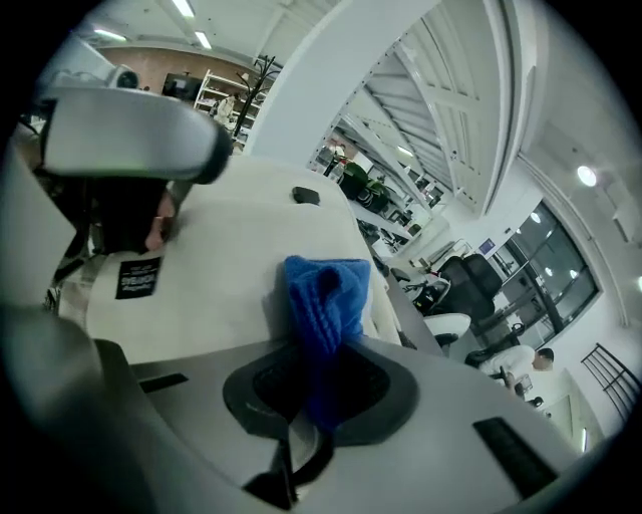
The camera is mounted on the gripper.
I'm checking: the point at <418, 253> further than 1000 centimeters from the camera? No.
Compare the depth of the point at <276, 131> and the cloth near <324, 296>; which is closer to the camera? The cloth near <324, 296>.
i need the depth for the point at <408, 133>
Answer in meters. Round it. Around 1.09 meters.
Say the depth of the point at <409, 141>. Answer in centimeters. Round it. Around 125 centimeters.
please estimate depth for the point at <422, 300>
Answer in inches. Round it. Around 36 inches.
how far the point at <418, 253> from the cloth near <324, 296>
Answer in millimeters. Around 5510 millimeters.
